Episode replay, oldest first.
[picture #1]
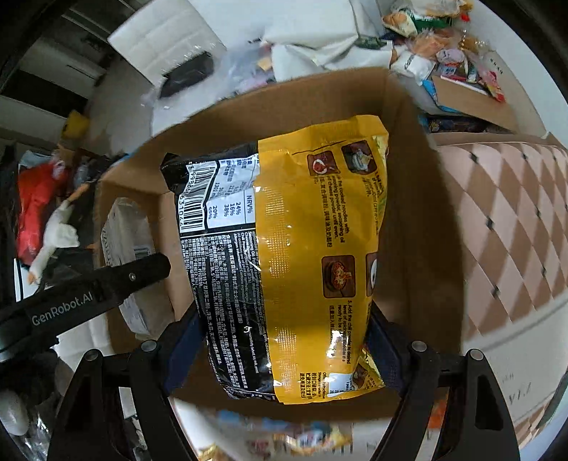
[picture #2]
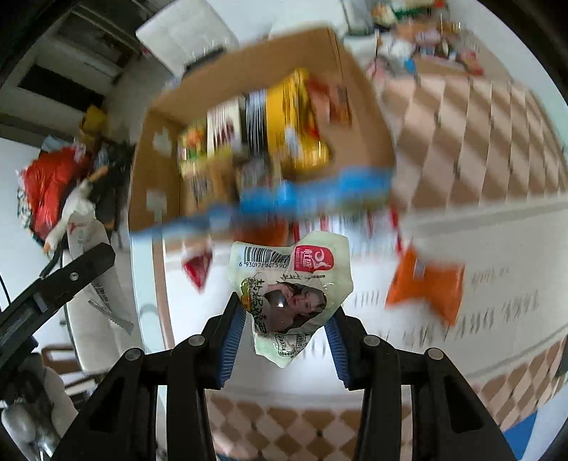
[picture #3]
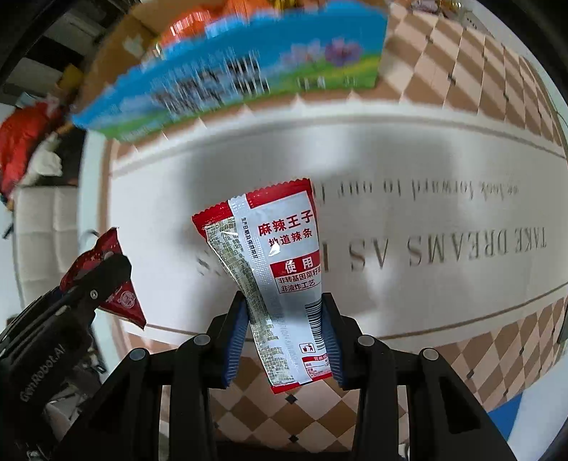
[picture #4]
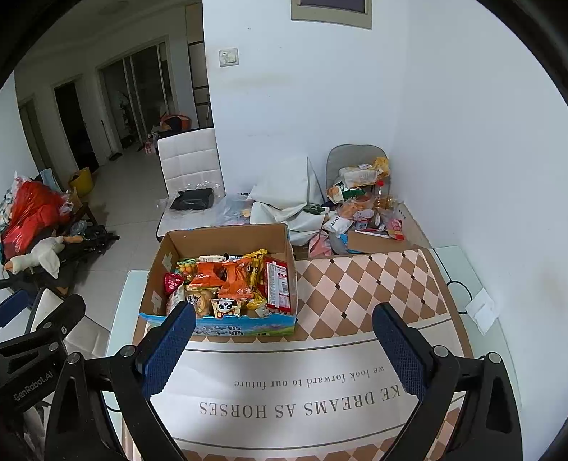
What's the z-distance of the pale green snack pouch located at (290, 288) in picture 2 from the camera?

approx. 91 mm

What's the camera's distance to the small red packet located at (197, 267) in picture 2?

approx. 343 mm

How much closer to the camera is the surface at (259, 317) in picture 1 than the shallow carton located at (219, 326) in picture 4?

312 mm

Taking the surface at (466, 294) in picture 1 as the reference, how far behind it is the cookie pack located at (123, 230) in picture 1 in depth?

approx. 27 mm

